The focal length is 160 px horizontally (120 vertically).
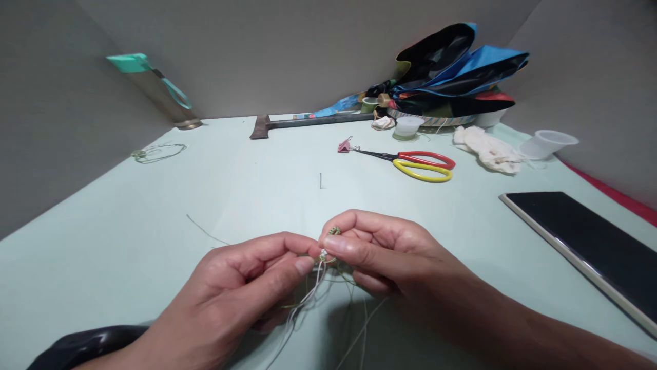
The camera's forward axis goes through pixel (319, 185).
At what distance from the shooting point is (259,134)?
0.364 meters

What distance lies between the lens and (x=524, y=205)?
201mm

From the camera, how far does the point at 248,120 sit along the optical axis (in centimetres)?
44.6

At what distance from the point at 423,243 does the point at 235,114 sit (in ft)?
5.846

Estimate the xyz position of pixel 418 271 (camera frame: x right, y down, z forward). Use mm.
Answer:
(52, 60, 85)

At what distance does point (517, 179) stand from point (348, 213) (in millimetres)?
293

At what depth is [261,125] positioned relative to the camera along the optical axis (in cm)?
37.7

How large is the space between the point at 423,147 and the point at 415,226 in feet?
0.874

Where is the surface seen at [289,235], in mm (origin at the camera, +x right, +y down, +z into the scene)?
(-23, 50, 119)

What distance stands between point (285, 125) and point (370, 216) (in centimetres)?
36.9

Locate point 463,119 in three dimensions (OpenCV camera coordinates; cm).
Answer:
(28.0, -17.0, 31.7)

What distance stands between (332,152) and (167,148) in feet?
1.190

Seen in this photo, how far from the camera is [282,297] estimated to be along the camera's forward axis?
0.092 m

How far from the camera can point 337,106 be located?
16.59 inches

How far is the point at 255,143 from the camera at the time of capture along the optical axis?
1.130ft

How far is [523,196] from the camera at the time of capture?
0.212m

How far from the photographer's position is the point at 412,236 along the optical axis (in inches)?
4.24
